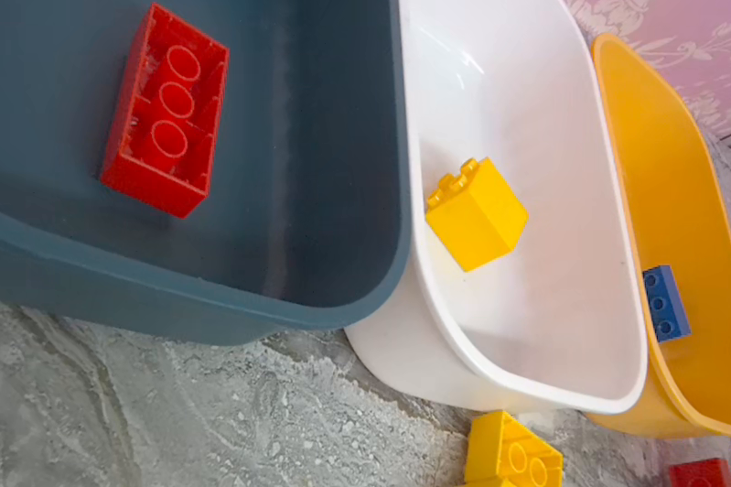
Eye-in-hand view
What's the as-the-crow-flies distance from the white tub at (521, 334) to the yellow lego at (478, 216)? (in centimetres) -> 7.7
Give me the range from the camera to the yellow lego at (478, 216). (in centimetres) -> 30.9
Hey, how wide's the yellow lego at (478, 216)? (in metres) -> 0.043
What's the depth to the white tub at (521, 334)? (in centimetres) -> 35.1
